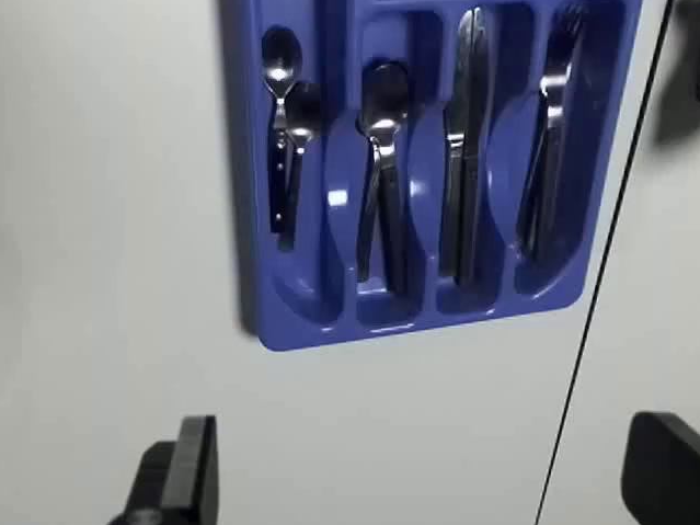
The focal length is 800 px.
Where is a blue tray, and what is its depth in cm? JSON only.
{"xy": [369, 11], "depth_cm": 47.7}
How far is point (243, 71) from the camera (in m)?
0.515
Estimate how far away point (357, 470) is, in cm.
76.6
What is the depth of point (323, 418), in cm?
72.2
